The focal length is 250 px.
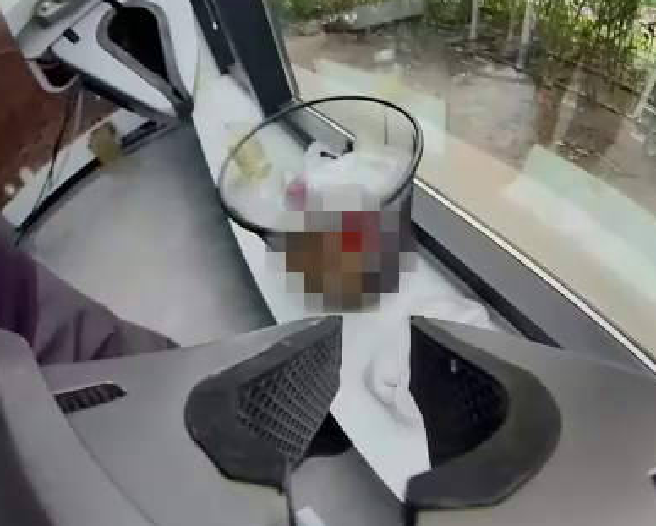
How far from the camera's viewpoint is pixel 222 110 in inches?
33.94

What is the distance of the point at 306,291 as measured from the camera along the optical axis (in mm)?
415

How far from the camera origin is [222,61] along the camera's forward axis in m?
1.077

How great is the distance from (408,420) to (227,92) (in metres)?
1.288

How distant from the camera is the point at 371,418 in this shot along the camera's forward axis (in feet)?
1.019

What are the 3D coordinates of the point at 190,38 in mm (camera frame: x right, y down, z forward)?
(-97, -137, 116)

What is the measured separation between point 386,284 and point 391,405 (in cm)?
16.2

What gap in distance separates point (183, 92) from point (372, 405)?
36.9 cm

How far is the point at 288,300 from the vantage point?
16.43 inches

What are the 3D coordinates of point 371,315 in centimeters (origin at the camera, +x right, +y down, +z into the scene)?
(6.1, 7.7, 37.4)

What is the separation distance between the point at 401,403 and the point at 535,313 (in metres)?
0.200

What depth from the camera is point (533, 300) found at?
0.277m

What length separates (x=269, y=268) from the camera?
0.456 metres

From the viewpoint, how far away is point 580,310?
24.6 cm

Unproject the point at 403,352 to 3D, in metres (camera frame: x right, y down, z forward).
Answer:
(0.096, 0.122, 0.335)

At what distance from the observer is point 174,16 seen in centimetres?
10.9

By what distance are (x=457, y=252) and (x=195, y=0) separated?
5.116 feet

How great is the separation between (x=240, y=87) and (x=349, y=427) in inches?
48.88
